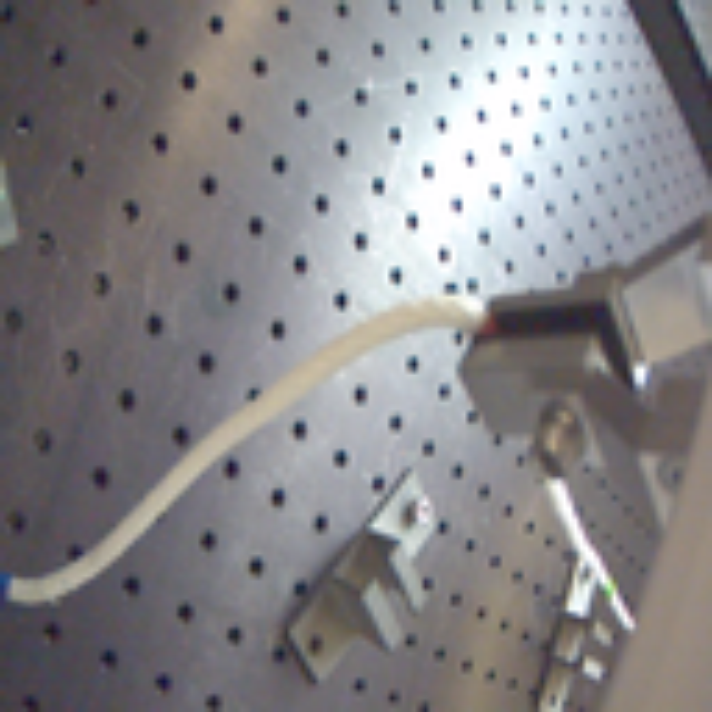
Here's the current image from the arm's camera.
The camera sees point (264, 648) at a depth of 24.5 centimeters.
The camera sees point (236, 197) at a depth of 23.7 centimeters.
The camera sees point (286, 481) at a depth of 25.2 centimeters.
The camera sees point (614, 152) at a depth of 42.3 centimeters.
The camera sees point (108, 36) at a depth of 20.1 centimeters.
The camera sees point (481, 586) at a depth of 32.9 centimeters.
